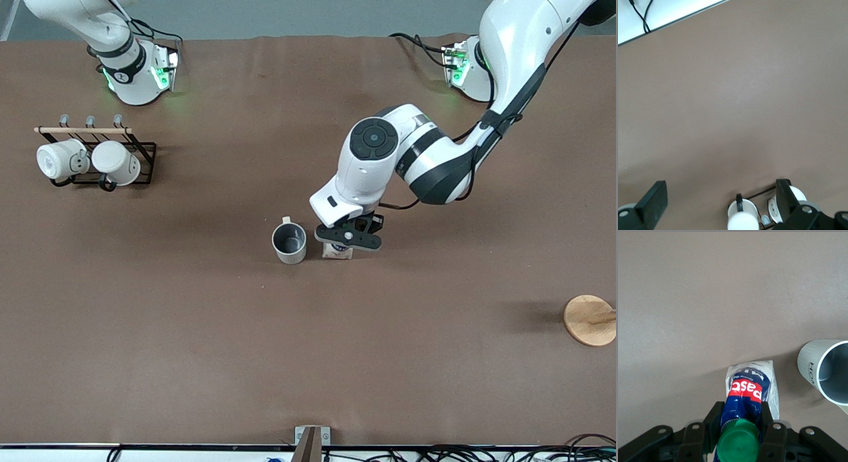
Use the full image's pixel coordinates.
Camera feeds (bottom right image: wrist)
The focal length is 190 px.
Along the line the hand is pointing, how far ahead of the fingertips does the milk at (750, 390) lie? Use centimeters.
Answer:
0.5 cm
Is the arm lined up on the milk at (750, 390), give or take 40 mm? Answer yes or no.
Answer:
yes
